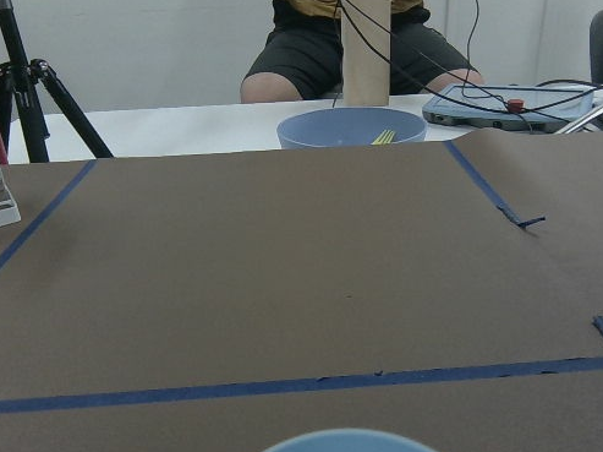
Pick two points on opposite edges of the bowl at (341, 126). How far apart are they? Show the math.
True span ~ 19.8 cm
Edge pixels: (276, 130), (425, 122)
Span in pixels = sqrt((425 - 276)**2 + (130 - 122)**2) = 149 px
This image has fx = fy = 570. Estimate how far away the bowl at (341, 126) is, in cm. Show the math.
Depth = focal length * true span / span in pixels = 570 * 19.8 / 149 = 75.7 cm
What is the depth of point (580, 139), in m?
0.64
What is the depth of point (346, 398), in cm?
28.9
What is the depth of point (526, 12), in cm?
237.5
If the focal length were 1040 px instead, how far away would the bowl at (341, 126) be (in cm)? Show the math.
Depth = focal length * true span / span in pixels = 1040 * 19.8 / 149 = 138.2 cm
